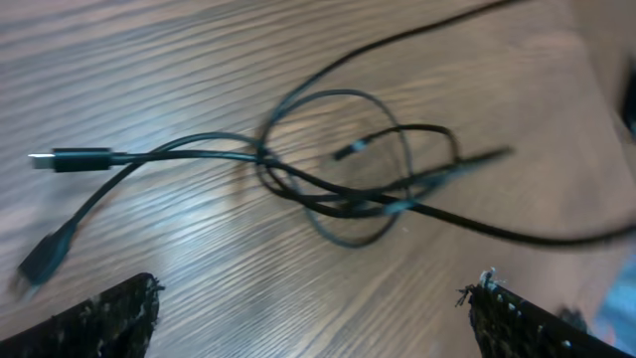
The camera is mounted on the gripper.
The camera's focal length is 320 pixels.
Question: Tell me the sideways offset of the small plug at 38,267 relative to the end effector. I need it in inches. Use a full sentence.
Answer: The side-to-side move that centers the gripper on the small plug at 38,267 is 6.2 in left.

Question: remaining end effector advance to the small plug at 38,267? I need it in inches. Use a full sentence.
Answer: The approach depth from the fingertips to the small plug at 38,267 is about 2.7 in.

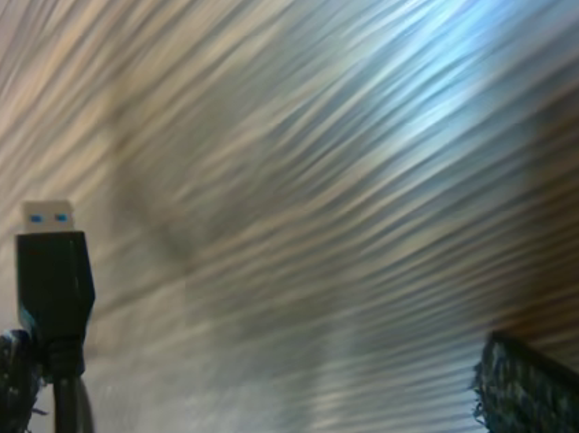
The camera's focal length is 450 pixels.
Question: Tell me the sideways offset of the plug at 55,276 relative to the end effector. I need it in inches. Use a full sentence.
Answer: The side-to-side move that centers the gripper on the plug at 55,276 is 1.9 in left.

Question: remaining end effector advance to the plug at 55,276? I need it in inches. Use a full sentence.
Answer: The approach depth from the fingertips to the plug at 55,276 is about 0.5 in.

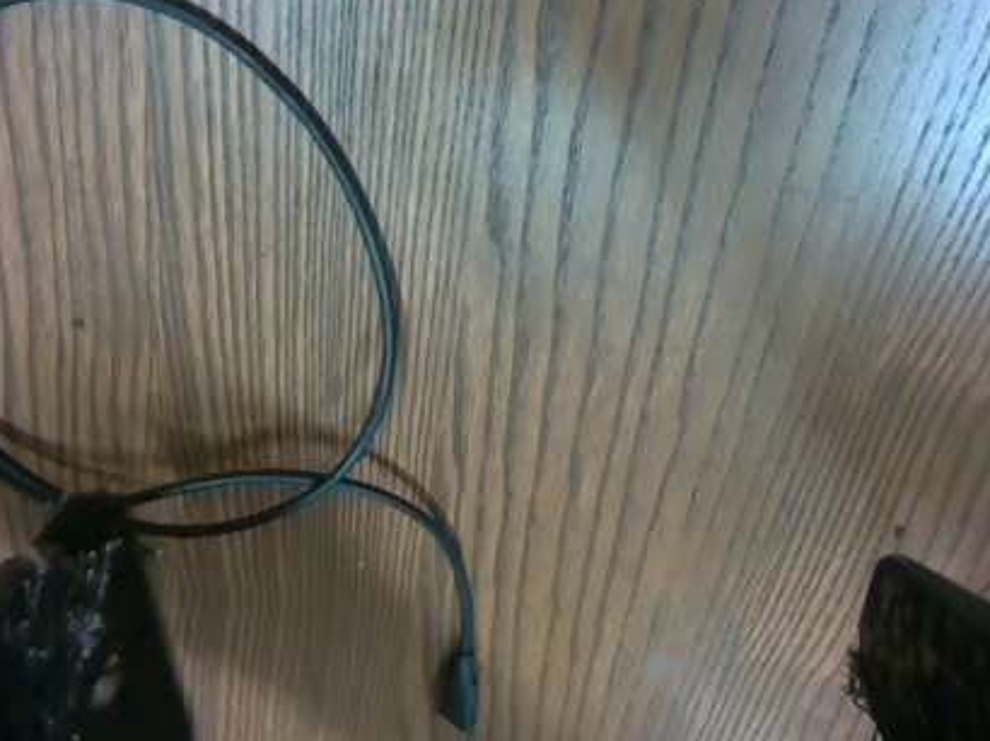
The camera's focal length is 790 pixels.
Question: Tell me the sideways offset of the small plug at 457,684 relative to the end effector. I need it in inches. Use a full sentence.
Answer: The side-to-side move that centers the gripper on the small plug at 457,684 is 0.5 in left.

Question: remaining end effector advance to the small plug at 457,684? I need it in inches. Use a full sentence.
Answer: The approach depth from the fingertips to the small plug at 457,684 is about 5.7 in.

